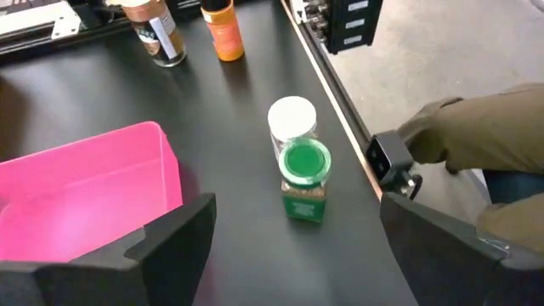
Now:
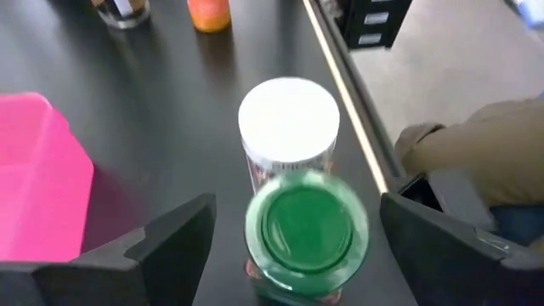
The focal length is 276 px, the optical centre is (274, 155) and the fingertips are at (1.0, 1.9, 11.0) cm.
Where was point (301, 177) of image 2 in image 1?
[300, 141]
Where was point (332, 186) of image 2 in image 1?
[315, 144]
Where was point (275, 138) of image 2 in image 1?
[287, 127]
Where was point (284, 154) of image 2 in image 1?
[291, 133]
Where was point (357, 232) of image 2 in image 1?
[326, 160]
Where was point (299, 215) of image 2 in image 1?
[301, 155]
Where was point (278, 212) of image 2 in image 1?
[293, 155]
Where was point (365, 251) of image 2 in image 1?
[330, 166]
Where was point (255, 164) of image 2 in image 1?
[278, 140]
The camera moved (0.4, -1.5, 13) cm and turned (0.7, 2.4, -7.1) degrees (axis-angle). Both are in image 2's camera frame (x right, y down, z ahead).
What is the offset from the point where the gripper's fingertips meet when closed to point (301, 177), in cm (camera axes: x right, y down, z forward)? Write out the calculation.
Same point in image 1: (300, 141)
Lens distortion: small
With the camera's turn undone = (300, 141) rotated by (-0.7, -2.4, 7.1) degrees = (290, 147)
Disparity in y = 147 - 177 = -30 px
Pixels from centre = 147 - 155 = -8 px
Depth = (focal length × move down - pixels from centre × move ahead) / disparity = (276 × (-1.5) - (-8) × 13) / (-30) = (-414 - (-104)) / (-30) = -310 / (-30) = 10.3 cm
Right of the camera = (x - centre x) × depth / focal length = (301 - 274) × 10.3 / 276 = 1.0 cm
Down from the camera = (y - centre y) × depth / focal length = (177 - 155) × 10.3 / 276 = 0.8 cm
From the fingertips = (right, down, depth) - fingertips = (1.0, 0.8, 10.3) - (1.0, 1.9, 11.0) = (0.0, -1.1, -0.7) cm
Between the fingers? maybe
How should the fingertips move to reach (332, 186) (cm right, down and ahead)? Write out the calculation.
Same point in image 1: (315, 144)
Lens distortion: small
With the camera's turn undone = (315, 144) rotated by (-0.7, -2.4, 7.1) degrees = (304, 152)
Disparity in y = 152 - 186 = -34 px
Pixels from centre = 152 - 155 = -3 px
Depth = (focal length × move down - pixels from centre × move ahead) / disparity = (276 × (-1.5) - (-3) × 13) / (-34) = (-414 - (-39)) / (-34) = -375 / (-34) = 11.0 cm
Right of the camera = (x - centre x) × depth / focal length = (332 - 274) × 11.0 / 276 = 2.3 cm
Down from the camera = (y - centre y) × depth / focal length = (186 - 155) × 11.0 / 276 = 1.2 cm
From the fingertips = (right, down, depth) - fingertips = (2.3, 1.2, 11.0) - (1.0, 1.9, 11.0) = (1.3, -0.7, 0.0) cm
Between the fingers? yes
